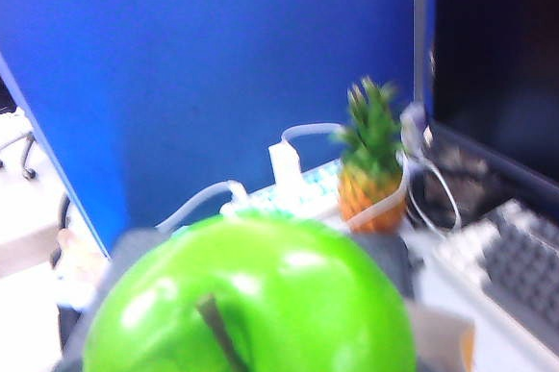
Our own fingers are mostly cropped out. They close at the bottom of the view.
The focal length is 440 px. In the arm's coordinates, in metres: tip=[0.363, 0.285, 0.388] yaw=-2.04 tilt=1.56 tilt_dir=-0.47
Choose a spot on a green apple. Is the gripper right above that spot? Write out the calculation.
Green apple: pixel (251, 336)
Where the gripper would land: (249, 364)
Error right in the image ≈ 0.003 m
Error up in the image ≈ -0.006 m (as if seen from straight overhead; perspective puts the point's pixel above the landing spot)
Image right, in the arm's axes = (cos(yaw), sin(yaw)) = (cos(-2.04), sin(-2.04)) = (-0.452, -0.892)
Image up, in the arm's axes = (-sin(yaw), cos(yaw)) = (0.892, -0.452)
Move = error right · image right + error up · image up = 0.003 · (-0.452, -0.892) + (-0.006) · (0.892, -0.452) = (-0.007, 0.000) m
New position = tip + move = (0.363, 0.285) + (-0.007, 0.000) = (0.356, 0.285) m
Distance to move = √((-0.007)² + 0.000²) = 0.007 m
Lined up (within 0.02 m)? 0.007 < 0.02, so yes
